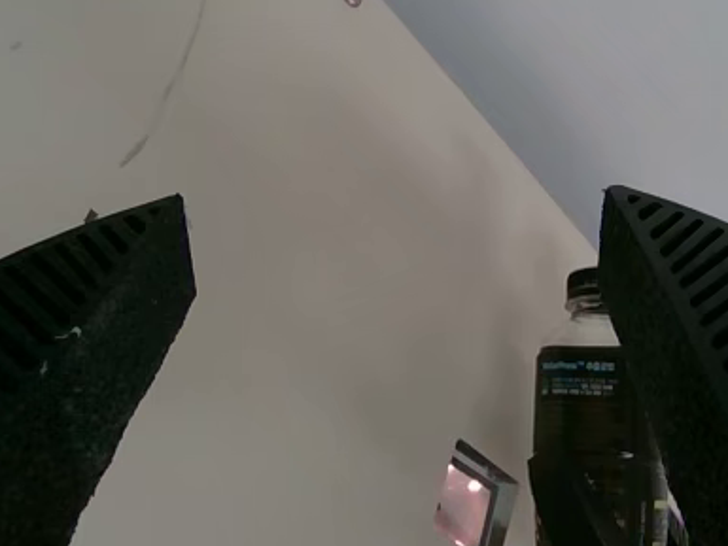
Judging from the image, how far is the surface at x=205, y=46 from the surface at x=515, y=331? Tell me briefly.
About 26.8 cm.
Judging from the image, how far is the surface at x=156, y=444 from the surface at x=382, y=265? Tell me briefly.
About 15.8 cm.
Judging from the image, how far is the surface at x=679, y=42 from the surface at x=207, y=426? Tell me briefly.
About 37.3 cm.
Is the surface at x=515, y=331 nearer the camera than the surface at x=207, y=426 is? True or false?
false
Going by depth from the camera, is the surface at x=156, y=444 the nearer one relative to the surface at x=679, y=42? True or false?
true
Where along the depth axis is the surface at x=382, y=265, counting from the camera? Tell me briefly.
Somewhere near 41.9 cm.
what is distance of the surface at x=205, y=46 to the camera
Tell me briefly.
Approximately 36.2 cm.
